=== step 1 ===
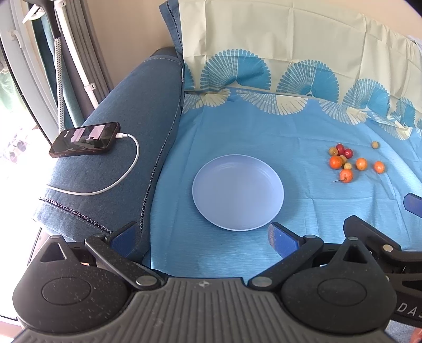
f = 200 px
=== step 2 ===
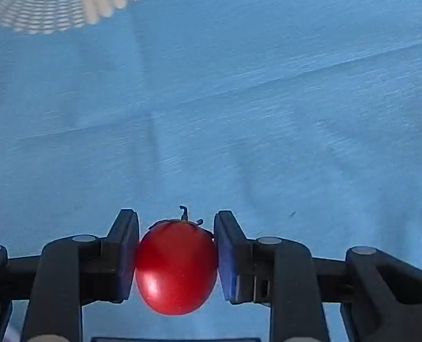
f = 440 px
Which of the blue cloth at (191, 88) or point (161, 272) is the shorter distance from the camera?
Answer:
Point (161, 272)
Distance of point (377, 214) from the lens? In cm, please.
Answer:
About 27.1 cm
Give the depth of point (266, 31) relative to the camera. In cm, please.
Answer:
About 34.2 cm
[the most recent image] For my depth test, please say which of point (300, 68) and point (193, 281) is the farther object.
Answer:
Point (300, 68)
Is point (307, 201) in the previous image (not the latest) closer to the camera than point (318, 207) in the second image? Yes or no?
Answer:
No
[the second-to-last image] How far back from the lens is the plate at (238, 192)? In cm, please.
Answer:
About 43.2 cm
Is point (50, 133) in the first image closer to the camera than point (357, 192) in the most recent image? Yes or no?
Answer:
No
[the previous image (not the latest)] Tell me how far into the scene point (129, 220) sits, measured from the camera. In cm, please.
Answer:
About 32.8 cm
